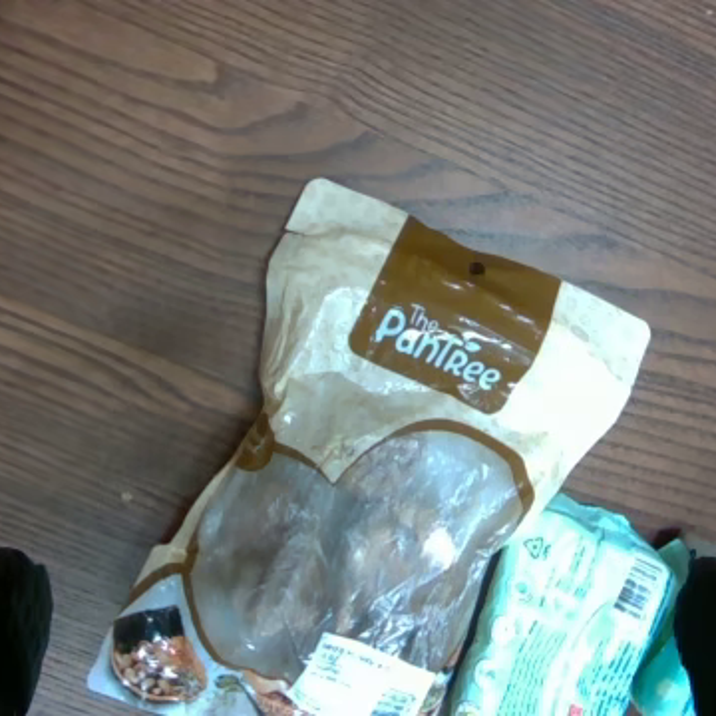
Please tell me the depth of the Pantree pouch near column 452, row 364 as seen from the camera. Use a full sentence.

The range from the camera to the Pantree pouch near column 452, row 364 is 9.9 inches.

State the lateral offset of the Pantree pouch near column 452, row 364 with respect to the gripper tips. Use a full sentence.

Compared with the fingertips, the Pantree pouch near column 452, row 364 sits off to the side by 1.5 inches right.

